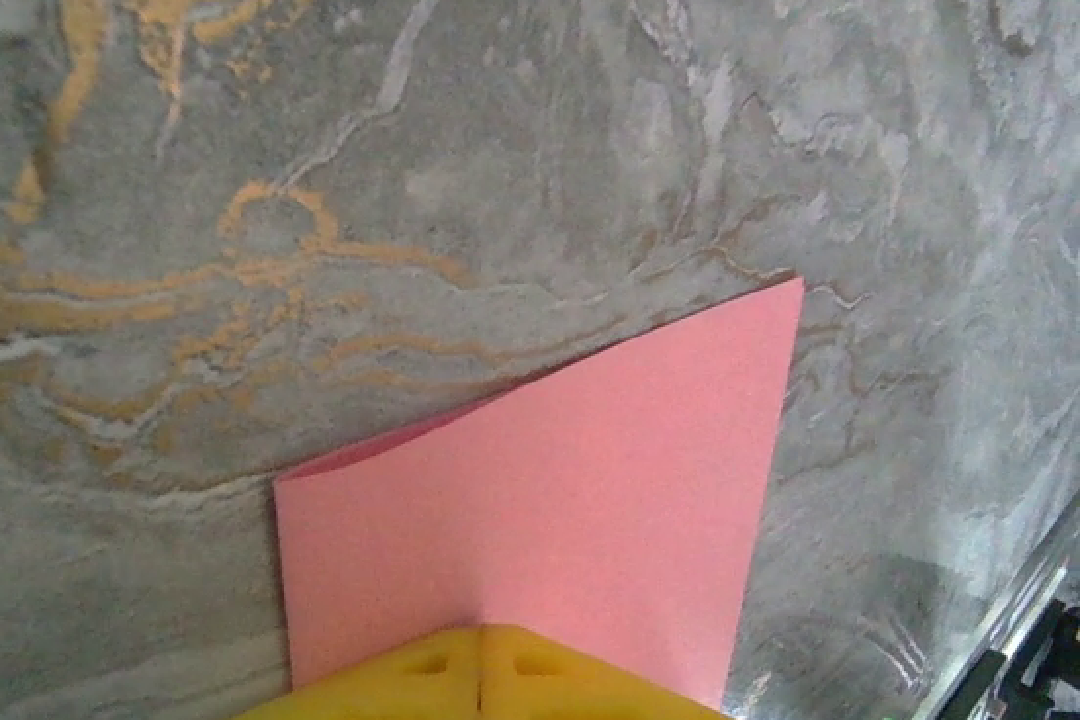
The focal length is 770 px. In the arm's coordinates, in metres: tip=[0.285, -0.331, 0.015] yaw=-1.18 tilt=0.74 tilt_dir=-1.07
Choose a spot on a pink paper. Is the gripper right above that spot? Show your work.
Pink paper: pixel (582, 507)
Going straight down, the gripper lands at: (466, 665)
Error right in the picture ~ 0.020 m
Error up in the picture ~ 0.014 m
Picture right, in the arm's axes = (cos(yaw), sin(yaw)) = (cos(-1.18), sin(-1.18)) = (0.381, -0.925)
Picture up, in the arm's axes = (-sin(yaw), cos(yaw)) = (0.925, 0.381)
Move = error right * picture right + error up * picture up = 0.020 * (0.381, -0.925) + 0.014 * (0.925, 0.381) = (0.021, -0.013) m
Target = tip + move = (0.285, -0.331) + (0.021, -0.013) = (0.306, -0.344) m
Distance to move = sqrt(0.021**2 + (-0.013)**2) = 0.025 m
Lined up (within 0.02 m)? 0.025 >= 0.02, so no
